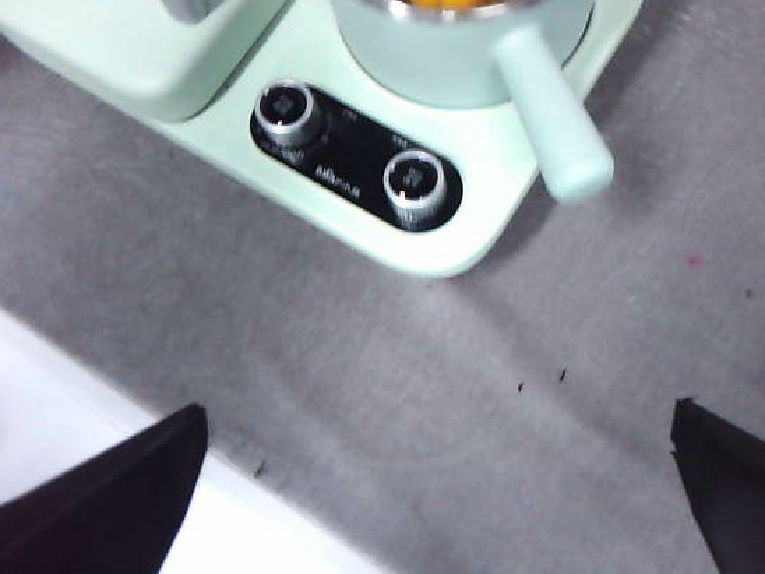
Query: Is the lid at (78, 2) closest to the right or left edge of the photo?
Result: left
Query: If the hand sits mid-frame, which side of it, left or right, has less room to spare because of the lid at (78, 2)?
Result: left
